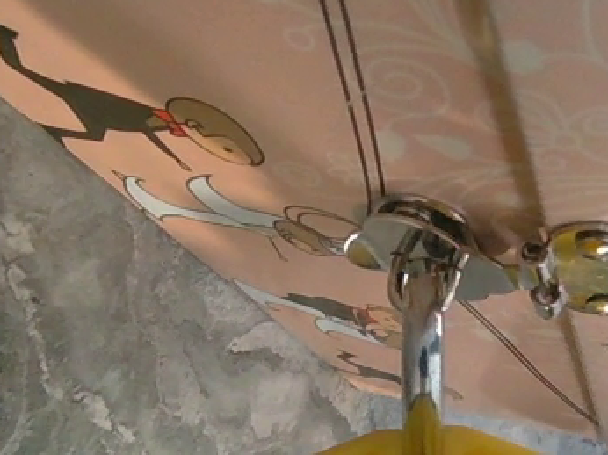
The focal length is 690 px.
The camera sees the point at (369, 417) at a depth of 21 cm.
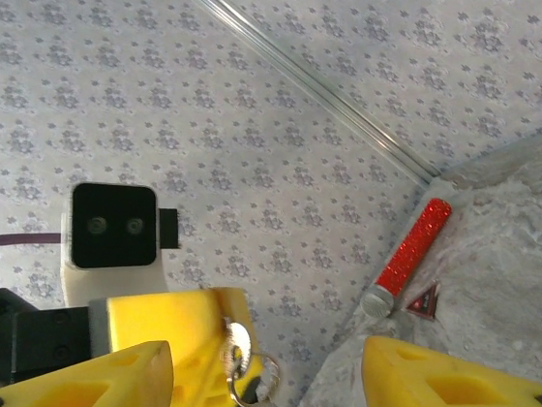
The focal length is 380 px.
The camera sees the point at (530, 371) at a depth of 34 cm.
